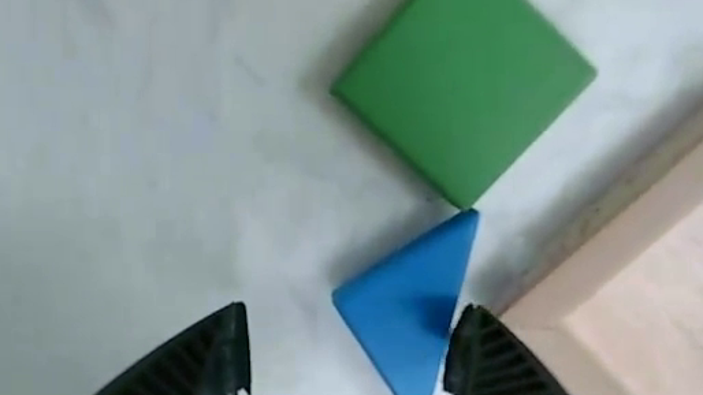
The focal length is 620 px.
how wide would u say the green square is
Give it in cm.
3.6 cm
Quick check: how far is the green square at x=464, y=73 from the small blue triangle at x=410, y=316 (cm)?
5.0 cm
